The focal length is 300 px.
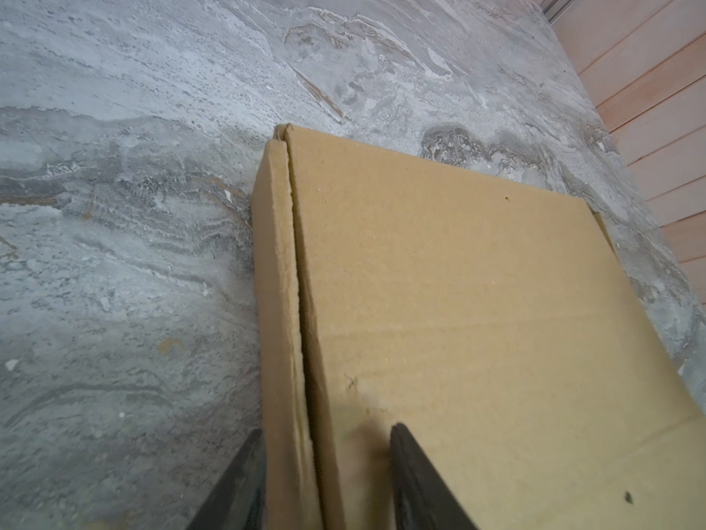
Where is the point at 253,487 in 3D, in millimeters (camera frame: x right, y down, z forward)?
(-26, 54, 73)

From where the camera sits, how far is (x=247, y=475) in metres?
0.07

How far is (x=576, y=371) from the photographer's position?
0.553 feet

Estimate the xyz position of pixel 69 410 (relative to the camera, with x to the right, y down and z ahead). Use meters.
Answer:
(-0.108, 0.052, 0.102)

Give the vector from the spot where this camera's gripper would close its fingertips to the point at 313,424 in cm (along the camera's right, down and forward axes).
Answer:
(-0.4, -0.4, 0.5)

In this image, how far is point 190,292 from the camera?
0.14 m

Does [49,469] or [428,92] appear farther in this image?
[428,92]

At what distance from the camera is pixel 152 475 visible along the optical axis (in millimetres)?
109

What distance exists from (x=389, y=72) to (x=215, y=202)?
215 mm

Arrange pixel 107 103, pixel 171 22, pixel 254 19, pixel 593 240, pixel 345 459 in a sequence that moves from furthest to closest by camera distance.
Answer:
pixel 593 240 → pixel 254 19 → pixel 171 22 → pixel 107 103 → pixel 345 459

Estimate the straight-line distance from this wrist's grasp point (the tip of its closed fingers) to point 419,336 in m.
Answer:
0.06

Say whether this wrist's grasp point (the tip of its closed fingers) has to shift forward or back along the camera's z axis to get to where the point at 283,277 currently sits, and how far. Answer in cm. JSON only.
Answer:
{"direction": "forward", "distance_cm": 2.0}

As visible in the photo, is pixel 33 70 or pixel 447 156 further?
pixel 447 156

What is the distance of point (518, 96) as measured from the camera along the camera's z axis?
41.8 cm

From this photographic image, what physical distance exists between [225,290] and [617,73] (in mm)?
789

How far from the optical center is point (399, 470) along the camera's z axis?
0.262 feet

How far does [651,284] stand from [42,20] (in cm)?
64.7

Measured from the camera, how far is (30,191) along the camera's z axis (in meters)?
0.12

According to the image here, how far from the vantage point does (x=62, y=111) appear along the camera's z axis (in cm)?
13.3

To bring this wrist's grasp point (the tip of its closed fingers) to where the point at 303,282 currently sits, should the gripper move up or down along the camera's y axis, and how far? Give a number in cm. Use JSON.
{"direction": "up", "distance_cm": 4.7}

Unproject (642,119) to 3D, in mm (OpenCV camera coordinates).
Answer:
(514, -242, 587)

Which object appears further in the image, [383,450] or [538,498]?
[538,498]

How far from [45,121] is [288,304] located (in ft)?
0.47

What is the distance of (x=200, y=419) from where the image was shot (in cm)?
12.3

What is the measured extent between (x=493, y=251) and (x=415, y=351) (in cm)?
8.5

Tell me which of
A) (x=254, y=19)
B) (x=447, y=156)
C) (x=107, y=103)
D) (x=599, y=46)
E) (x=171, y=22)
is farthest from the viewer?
(x=599, y=46)

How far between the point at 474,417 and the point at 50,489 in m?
0.16
